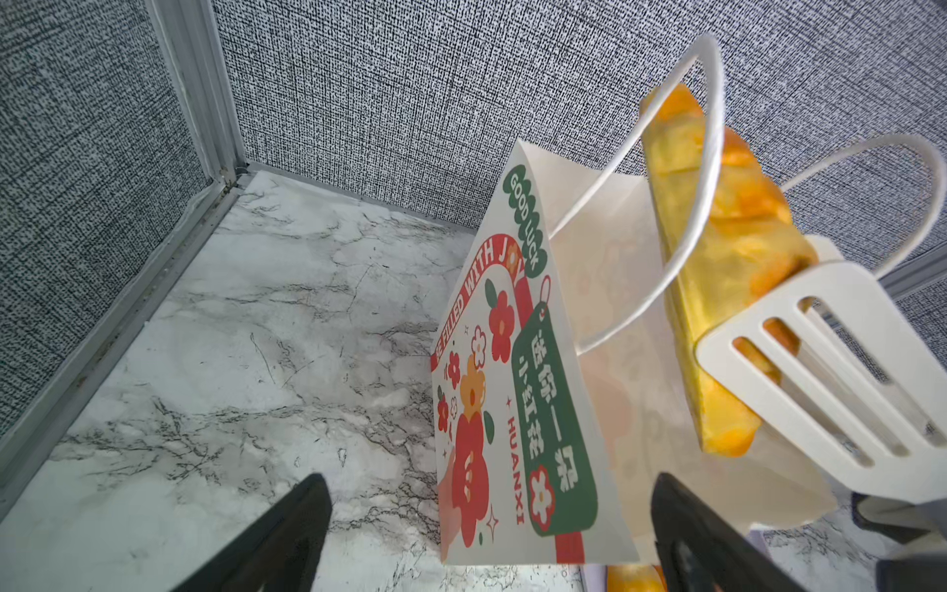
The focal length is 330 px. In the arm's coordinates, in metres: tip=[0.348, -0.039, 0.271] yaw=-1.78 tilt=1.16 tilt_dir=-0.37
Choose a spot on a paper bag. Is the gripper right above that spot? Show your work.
Paper bag: pixel (560, 432)
Spot straight below the gripper: (381, 548)
Error right in the picture ~ 0.042 m
Error up in the picture ~ 0.026 m
Picture right, in the arm's axes = (cos(yaw), sin(yaw)) = (cos(-1.78), sin(-1.78)) = (-0.208, -0.978)
Picture up, in the arm's axes = (-sin(yaw), cos(yaw)) = (0.978, -0.208)
Move = error right * picture right + error up * picture up = 0.042 * (-0.208, -0.978) + 0.026 * (0.978, -0.208) = (0.017, -0.046) m
New position = tip + move = (0.348, -0.039) + (0.017, -0.046) = (0.365, -0.085) m
Distance to move = sqrt(0.017**2 + (-0.046)**2) = 0.049 m
Lined up (within 0.02 m)? 0.049 >= 0.02, so no
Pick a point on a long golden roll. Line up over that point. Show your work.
Long golden roll: pixel (751, 249)
Spot straight below the gripper: (381, 548)
Error right in the picture ~ 0.077 m
Error up in the picture ~ 0.064 m
Picture right, in the arm's axes = (cos(yaw), sin(yaw)) = (cos(-1.78), sin(-1.78)) = (-0.208, -0.978)
Picture up, in the arm's axes = (-sin(yaw), cos(yaw)) = (0.978, -0.208)
Move = error right * picture right + error up * picture up = 0.077 * (-0.208, -0.978) + 0.064 * (0.978, -0.208) = (0.047, -0.089) m
New position = tip + move = (0.348, -0.039) + (0.047, -0.089) = (0.395, -0.128) m
Distance to move = sqrt(0.047**2 + (-0.089)**2) = 0.101 m
Lined up already (within 0.02 m)? 0.101 >= 0.02, so no
